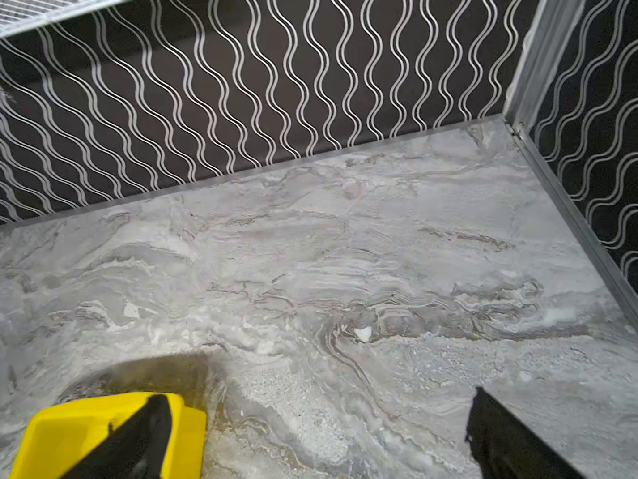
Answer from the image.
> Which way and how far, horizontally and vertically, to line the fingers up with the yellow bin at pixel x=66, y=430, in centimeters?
left by 29.9 centimetres, down by 26.0 centimetres
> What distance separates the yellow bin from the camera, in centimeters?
35.3 centimetres
